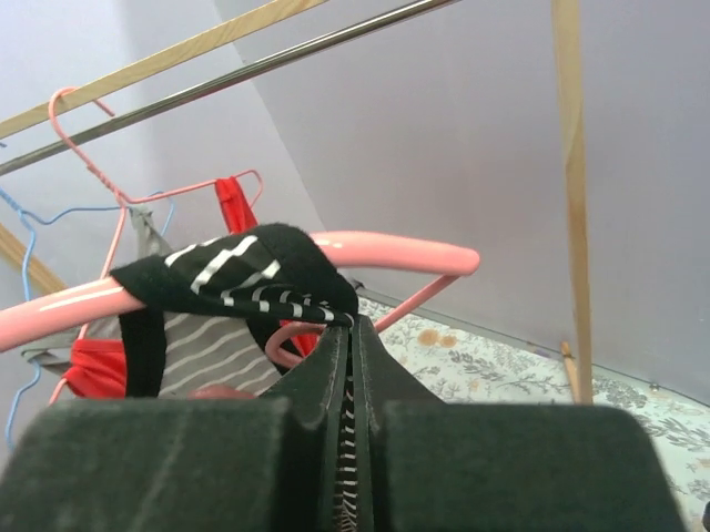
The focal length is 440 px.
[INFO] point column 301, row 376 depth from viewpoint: 9.1 centimeters
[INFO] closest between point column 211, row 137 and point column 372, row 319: point column 211, row 137
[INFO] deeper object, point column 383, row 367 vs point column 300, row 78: point column 300, row 78
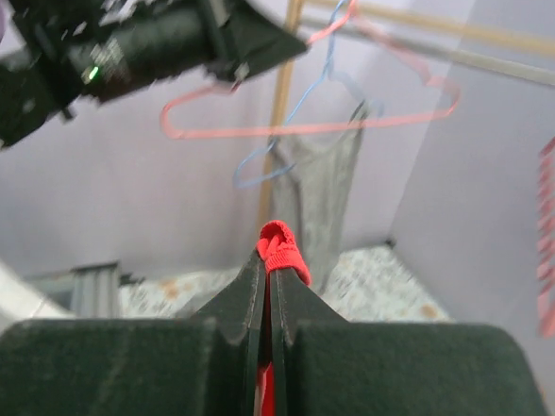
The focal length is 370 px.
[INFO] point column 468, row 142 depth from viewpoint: 82.7 centimeters
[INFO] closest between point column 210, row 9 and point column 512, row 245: point column 210, row 9
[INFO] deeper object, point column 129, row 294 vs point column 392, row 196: point column 392, row 196
